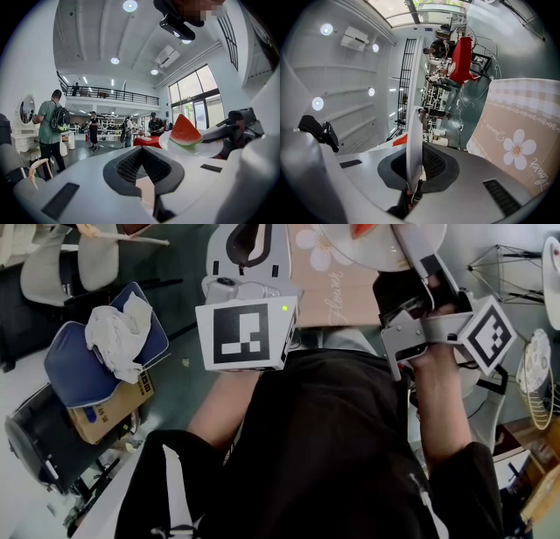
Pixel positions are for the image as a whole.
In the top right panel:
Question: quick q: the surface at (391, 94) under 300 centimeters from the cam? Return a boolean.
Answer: False

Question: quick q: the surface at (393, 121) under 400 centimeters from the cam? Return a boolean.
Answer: False

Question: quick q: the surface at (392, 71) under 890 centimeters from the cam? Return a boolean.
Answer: True

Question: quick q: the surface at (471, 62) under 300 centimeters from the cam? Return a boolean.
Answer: True

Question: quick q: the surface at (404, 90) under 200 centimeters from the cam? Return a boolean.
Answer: False

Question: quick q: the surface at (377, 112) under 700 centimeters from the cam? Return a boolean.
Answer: True

